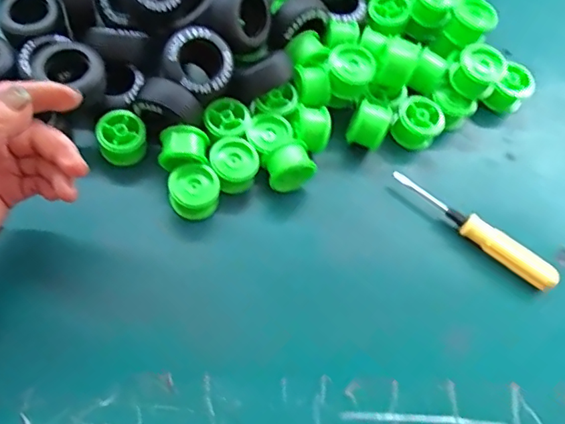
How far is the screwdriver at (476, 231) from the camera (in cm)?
35.7
